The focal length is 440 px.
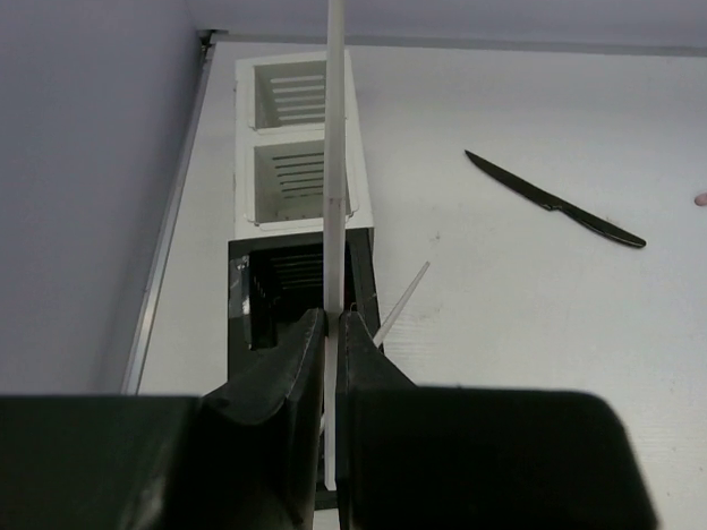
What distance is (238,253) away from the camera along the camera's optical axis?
1.072 ft

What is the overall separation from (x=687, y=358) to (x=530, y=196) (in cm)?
21.8

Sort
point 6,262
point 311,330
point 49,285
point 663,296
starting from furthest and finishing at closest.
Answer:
point 663,296, point 49,285, point 6,262, point 311,330

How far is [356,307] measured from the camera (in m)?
0.311

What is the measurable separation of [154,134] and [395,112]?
286mm

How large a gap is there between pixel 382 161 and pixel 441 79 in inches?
5.81

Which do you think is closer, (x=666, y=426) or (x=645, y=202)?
(x=666, y=426)

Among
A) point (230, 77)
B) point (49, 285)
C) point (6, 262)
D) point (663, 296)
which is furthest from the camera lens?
point (230, 77)

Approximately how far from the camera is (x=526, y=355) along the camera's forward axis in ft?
1.399

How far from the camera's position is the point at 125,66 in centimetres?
43.9

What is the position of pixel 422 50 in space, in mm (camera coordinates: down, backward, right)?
(-284, -587, 91)

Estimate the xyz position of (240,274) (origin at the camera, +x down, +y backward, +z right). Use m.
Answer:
(0.007, -0.320, -0.082)

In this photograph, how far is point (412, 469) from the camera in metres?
0.033

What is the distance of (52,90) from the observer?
13.29 inches

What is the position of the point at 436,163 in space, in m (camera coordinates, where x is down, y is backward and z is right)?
(-0.117, -0.515, 0.096)

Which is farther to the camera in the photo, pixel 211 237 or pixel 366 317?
pixel 211 237

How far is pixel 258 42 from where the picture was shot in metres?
0.603

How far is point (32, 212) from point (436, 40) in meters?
0.520

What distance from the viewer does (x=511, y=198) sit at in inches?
19.51

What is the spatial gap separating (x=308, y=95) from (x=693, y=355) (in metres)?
0.450

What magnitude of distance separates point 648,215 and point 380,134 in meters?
0.313

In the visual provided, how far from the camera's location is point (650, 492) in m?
0.029

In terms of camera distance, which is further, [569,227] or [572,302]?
[569,227]
